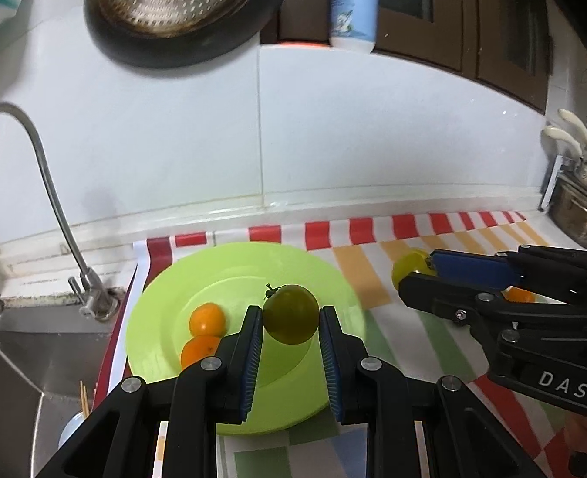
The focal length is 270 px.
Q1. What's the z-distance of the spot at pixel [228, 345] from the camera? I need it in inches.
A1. 3.5 in

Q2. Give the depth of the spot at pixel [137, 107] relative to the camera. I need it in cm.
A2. 23.4 cm

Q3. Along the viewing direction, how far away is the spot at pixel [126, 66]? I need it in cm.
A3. 20.3 cm

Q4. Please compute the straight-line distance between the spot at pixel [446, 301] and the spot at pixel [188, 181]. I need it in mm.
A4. 294 mm

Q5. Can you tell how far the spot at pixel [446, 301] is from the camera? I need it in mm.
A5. 103 mm

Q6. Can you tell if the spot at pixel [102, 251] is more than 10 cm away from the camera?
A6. yes

